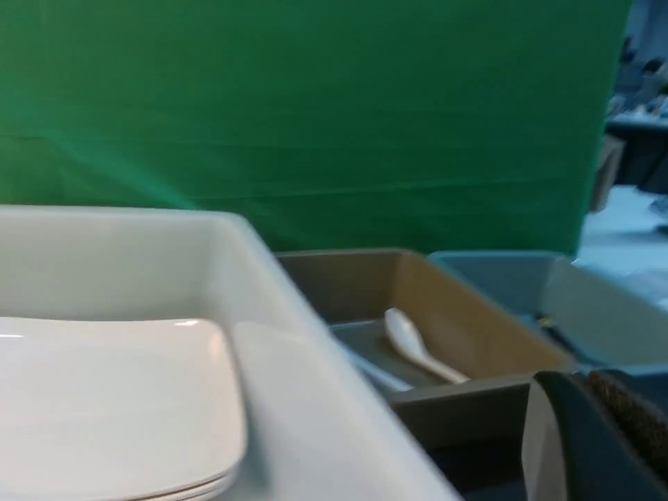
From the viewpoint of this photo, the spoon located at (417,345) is 0.69 metres away.
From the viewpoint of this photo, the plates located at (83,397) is 0.52 metres away.
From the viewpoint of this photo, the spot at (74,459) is 0.45 metres away.
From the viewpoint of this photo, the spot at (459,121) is 0.76 metres away.
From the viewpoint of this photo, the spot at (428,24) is 0.70 metres away.
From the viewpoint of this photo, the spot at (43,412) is 0.49 metres away.
